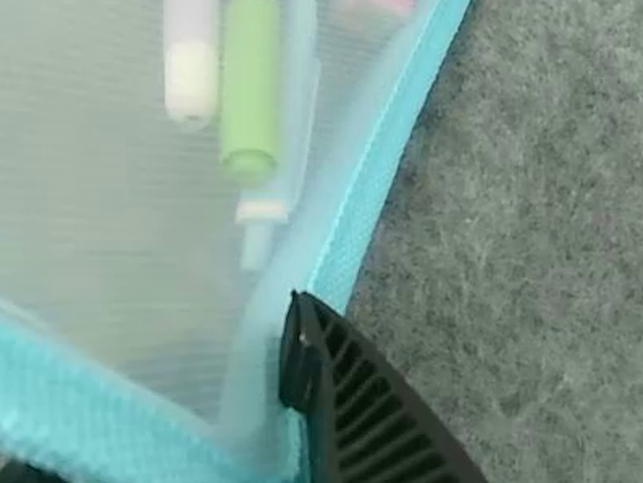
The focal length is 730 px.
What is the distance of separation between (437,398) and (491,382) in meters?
0.016

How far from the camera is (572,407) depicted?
7.93 inches

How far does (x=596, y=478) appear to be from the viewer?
201 millimetres

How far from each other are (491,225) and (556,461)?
6.6cm

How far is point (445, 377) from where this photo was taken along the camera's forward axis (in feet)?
0.642

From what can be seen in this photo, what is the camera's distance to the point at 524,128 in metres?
0.204

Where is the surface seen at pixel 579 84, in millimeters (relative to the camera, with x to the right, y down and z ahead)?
(72, -44, 207)

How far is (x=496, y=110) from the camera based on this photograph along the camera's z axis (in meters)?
0.202

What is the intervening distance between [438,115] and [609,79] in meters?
0.051

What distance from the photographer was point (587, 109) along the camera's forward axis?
0.207 meters

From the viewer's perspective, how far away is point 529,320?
0.659 ft

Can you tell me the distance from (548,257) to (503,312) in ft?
0.066

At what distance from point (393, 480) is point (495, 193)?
0.121 meters

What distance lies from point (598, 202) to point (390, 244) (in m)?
0.061

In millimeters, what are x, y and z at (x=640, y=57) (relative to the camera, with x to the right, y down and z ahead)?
(90, -52, 211)

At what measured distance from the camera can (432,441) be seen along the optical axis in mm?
100

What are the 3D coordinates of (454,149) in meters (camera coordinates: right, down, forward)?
(0.036, -0.025, 0.200)

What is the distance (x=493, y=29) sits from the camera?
203 mm
